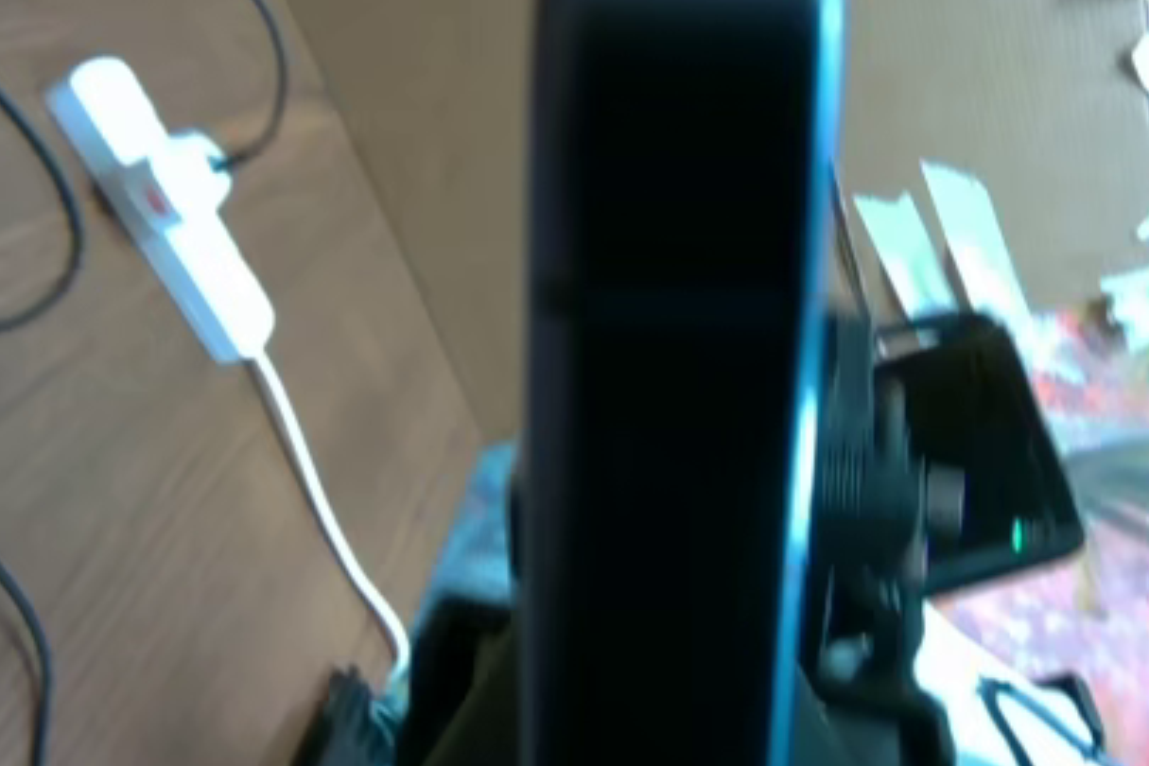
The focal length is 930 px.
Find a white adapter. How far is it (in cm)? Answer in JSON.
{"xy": [157, 174], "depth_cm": 54.6}
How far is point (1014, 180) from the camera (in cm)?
88.2
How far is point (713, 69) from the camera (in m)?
0.044
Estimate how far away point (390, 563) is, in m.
0.776
